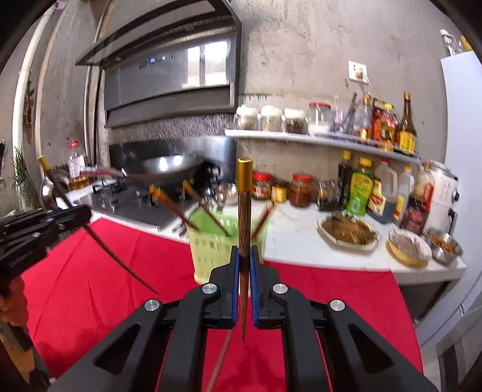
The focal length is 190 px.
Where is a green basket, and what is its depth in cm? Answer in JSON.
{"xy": [211, 247], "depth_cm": 31.6}
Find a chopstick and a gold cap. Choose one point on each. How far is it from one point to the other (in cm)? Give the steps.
Chopstick: at (158, 192), depth: about 24.7 cm
Gold cap: at (245, 163), depth: about 8.4 cm
Difference in the image plane: about 12.3 cm
Depth difference = 24.7 - 8.4 = 16.3 cm
Distance = sqrt(difference in the image plane^2 + depth difference^2) = sqrt(12.3^2 + 16.3^2) = 20.4 cm
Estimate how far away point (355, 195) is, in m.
0.674
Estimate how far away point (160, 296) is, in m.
0.314
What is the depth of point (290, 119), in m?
0.610
